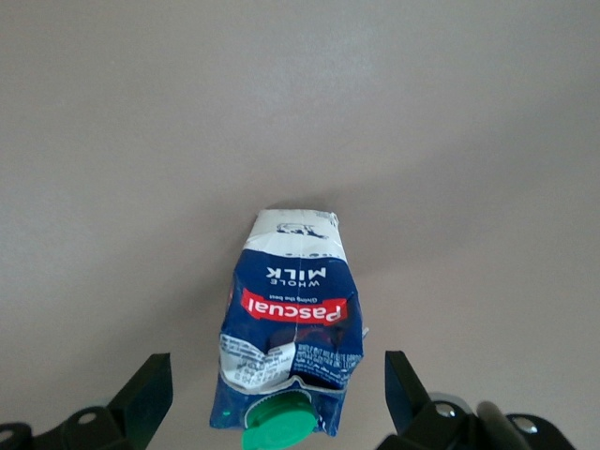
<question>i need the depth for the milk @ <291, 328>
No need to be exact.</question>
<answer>17 centimeters</answer>
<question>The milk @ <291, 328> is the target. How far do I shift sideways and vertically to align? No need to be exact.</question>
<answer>1 centimeter right; 1 centimeter up</answer>
